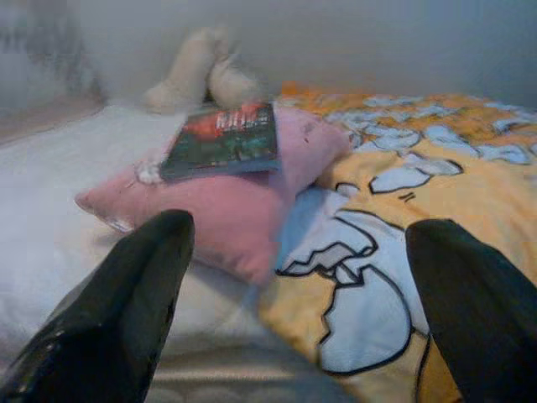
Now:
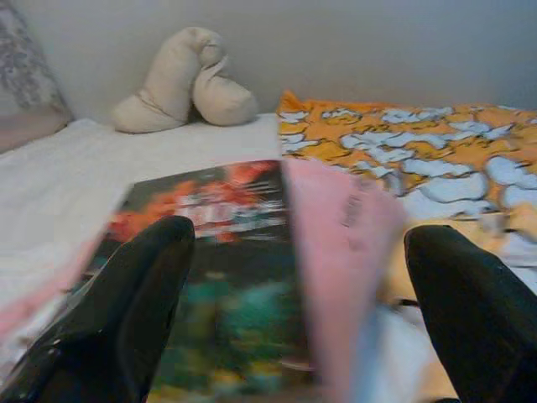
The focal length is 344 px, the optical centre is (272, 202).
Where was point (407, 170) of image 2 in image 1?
[368, 133]
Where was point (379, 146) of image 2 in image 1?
[353, 120]
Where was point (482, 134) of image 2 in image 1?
[436, 113]
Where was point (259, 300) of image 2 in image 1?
[255, 144]
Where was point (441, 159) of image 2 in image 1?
[396, 127]
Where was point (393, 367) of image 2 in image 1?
[327, 208]
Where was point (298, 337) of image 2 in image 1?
[270, 151]
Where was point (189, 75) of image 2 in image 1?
[206, 66]
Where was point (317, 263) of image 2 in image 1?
[284, 141]
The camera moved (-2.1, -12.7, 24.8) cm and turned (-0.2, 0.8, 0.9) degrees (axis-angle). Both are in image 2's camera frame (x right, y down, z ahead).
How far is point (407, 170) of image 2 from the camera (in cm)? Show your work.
Same point in image 1: (368, 133)
Lens distortion: small
With the camera's turn undone = (368, 133) rotated by (0.2, -0.8, -0.9) degrees = (362, 131)
Shift in x = 362 - 407 = -45 px
Pixels from centre = 362 - 272 = 90 px
Depth = (focal length * move right - pixels from centre * move ahead) / shift = (344 * (-2.1) - 90 * 24.8) / (-45) = (-722.4 - 2232) / (-45) = -2954.4 / (-45) = 65.7 cm
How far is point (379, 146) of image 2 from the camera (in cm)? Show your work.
Same point in image 1: (353, 120)
Lens distortion: small
With the camera's turn undone = (353, 120) rotated by (0.2, -0.8, -0.9) degrees = (347, 118)
Shift in x = 347 - 379 = -32 px
Pixels from centre = 347 - 272 = 75 px
Depth = (focal length * move right - pixels from centre * move ahead) / shift = (344 * (-2.1) - 75 * 24.8) / (-32) = (-722.4 - 1860) / (-32) = -2582.4 / (-32) = 80.7 cm
